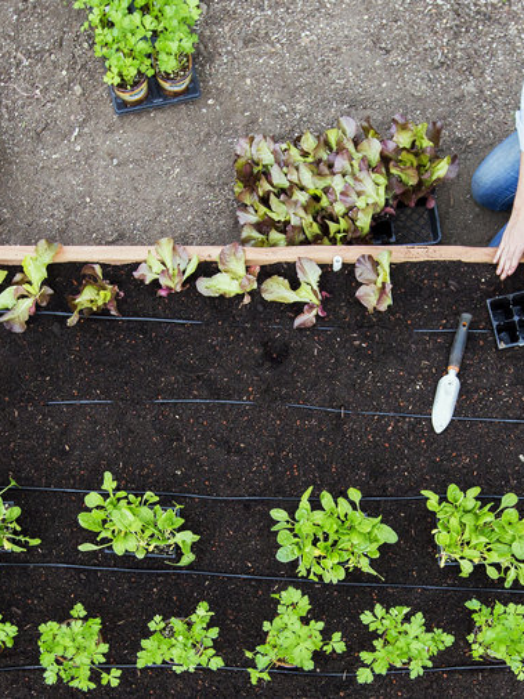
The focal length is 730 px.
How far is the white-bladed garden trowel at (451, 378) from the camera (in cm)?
213.7
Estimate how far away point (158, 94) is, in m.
2.721
